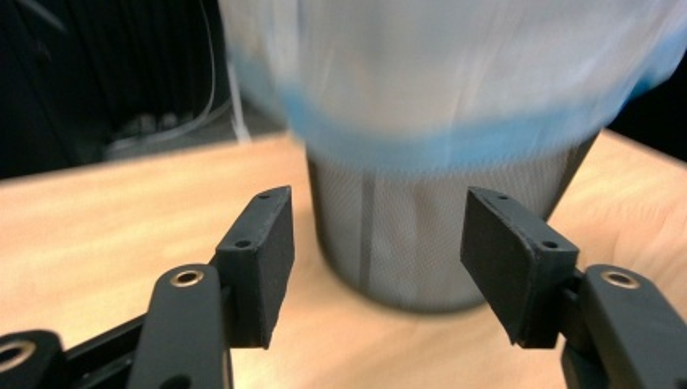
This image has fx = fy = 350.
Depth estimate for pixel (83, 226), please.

around 31.7 cm

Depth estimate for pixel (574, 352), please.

around 6.6 cm

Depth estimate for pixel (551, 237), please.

around 7.4 cm

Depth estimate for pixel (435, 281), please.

around 24.2 cm

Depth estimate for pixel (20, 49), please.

around 101.2 cm

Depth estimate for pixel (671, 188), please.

around 40.2 cm

